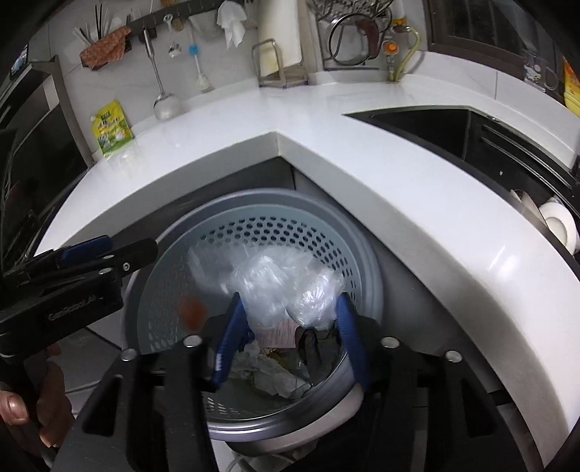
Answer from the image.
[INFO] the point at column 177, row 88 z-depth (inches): 21
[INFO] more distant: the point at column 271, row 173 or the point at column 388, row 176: point at column 271, row 173
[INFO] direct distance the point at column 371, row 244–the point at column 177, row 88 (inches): 31
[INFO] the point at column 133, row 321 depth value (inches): 7
